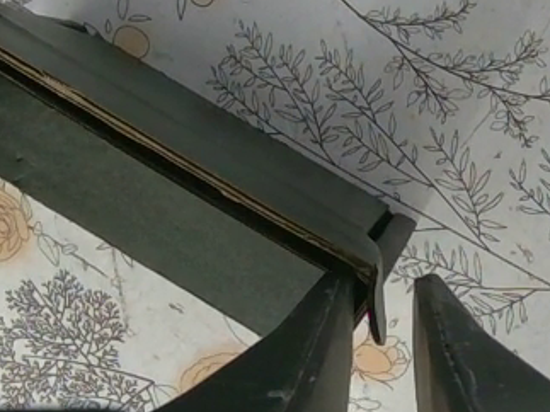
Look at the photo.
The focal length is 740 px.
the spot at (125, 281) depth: 10.5 inches.
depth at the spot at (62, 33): 8.7 inches.
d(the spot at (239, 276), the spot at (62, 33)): 3.9 inches.
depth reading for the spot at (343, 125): 9.4 inches.
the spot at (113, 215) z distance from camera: 6.9 inches.
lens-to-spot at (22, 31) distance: 6.8 inches.
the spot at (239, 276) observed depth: 6.6 inches.
